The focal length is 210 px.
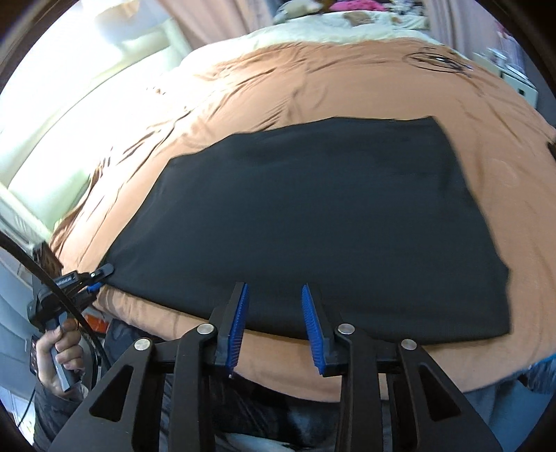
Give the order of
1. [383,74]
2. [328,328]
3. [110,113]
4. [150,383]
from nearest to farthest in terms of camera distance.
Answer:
[150,383], [328,328], [383,74], [110,113]

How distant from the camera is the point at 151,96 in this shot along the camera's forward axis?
79.4cm

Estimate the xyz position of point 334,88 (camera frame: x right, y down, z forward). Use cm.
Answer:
(13.7, -34.4, 41.3)

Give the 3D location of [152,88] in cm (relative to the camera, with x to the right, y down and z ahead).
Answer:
(-64.0, -75.7, 79.3)

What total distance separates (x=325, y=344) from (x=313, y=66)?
2.482 ft

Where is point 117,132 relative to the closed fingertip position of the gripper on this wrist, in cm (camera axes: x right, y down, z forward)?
(-69.4, -48.6, 55.1)

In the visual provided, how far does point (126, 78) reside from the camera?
2.236 feet

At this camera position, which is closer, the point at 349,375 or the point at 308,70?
the point at 349,375

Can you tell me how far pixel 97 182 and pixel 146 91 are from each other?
1.743 ft

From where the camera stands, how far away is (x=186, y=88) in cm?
75.1

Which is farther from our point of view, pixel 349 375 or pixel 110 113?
pixel 110 113

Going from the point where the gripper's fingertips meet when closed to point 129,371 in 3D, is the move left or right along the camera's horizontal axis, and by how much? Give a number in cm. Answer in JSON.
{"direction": "left", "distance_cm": 5.3}

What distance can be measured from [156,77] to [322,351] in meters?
1.34

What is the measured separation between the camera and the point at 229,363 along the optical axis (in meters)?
0.06

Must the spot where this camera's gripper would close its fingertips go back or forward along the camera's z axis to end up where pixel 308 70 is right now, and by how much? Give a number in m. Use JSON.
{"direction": "forward", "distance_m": 0.402}

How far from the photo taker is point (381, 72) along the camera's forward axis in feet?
1.33

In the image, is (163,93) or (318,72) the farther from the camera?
(163,93)

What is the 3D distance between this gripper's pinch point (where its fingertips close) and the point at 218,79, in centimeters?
102.7

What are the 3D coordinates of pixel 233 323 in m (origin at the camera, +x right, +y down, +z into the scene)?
(-0.017, 0.034, 0.080)

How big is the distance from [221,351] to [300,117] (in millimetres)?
424

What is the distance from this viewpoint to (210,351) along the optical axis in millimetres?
67

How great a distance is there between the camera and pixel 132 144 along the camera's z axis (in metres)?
0.64

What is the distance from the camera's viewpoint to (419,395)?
0.134 ft

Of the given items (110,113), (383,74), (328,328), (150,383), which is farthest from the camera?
(110,113)

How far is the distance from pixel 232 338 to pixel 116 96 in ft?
3.82

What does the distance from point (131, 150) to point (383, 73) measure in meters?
0.87

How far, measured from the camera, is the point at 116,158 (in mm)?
698
